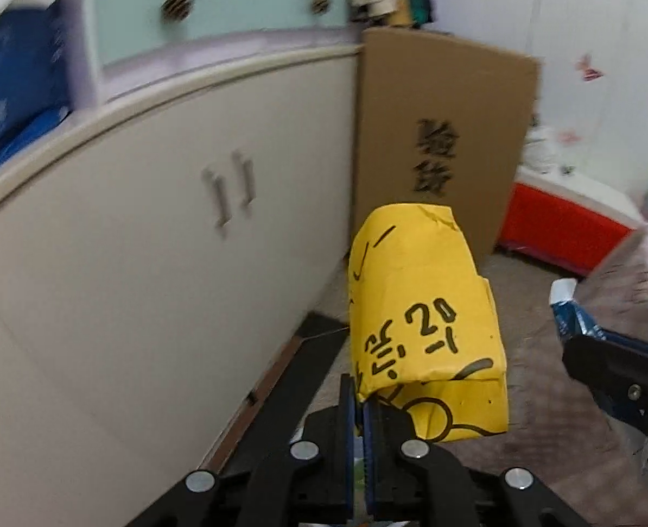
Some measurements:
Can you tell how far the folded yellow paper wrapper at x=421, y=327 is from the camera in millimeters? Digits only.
96
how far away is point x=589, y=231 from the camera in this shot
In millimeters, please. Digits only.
996
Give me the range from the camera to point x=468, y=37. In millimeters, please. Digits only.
1073
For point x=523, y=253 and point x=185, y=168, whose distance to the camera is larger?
point x=523, y=253
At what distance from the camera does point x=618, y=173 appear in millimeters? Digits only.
1045
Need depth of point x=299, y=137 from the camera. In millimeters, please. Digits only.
662
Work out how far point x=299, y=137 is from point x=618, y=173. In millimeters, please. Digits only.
1446
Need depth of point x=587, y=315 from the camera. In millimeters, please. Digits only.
99
